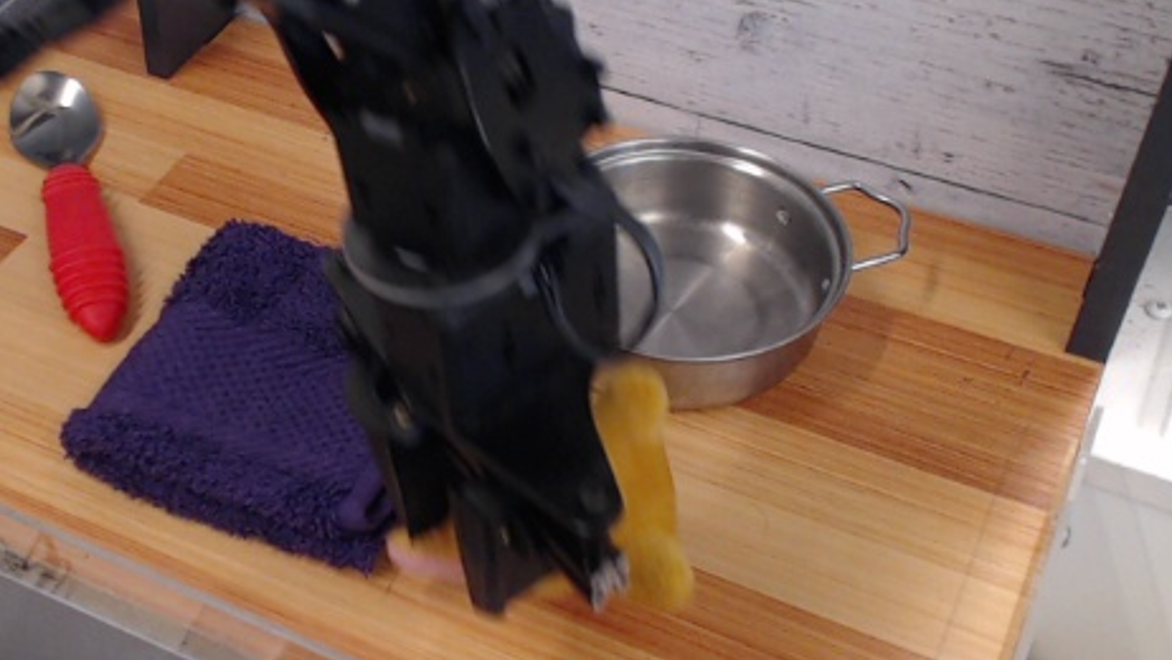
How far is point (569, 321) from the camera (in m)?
0.325
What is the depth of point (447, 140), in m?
0.269
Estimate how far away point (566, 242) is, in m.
0.308
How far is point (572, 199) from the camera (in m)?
0.307
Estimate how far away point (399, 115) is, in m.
0.274
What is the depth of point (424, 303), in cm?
29.1
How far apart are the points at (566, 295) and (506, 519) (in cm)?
5.0
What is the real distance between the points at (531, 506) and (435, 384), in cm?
3.7
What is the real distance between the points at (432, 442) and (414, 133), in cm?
12.1
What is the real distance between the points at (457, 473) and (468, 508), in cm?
5.6
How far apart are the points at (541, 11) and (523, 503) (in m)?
0.114
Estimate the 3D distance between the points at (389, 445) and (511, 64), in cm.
13.1
